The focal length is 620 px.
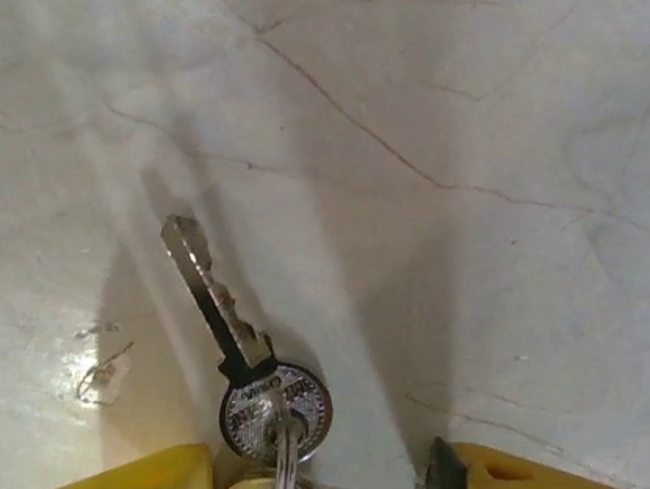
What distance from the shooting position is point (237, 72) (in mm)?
78

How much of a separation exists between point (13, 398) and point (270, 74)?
0.060 meters

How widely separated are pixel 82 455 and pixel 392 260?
0.055 metres

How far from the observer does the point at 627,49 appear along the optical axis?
0.079 m

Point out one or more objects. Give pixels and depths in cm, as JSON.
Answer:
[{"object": "key", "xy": [232, 339], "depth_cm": 8.6}]

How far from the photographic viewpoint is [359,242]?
0.278 feet

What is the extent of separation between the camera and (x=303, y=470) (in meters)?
0.094

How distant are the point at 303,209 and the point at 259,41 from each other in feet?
0.073

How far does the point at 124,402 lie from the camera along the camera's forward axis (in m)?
0.090

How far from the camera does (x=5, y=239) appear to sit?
0.273ft

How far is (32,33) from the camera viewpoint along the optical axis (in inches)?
3.00

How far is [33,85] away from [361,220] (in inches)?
1.81

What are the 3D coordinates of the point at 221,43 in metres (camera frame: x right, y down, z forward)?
(-0.013, -0.025, 0.077)

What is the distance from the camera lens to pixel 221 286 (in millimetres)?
86

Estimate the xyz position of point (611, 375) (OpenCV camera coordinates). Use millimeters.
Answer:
(43, 19, 91)
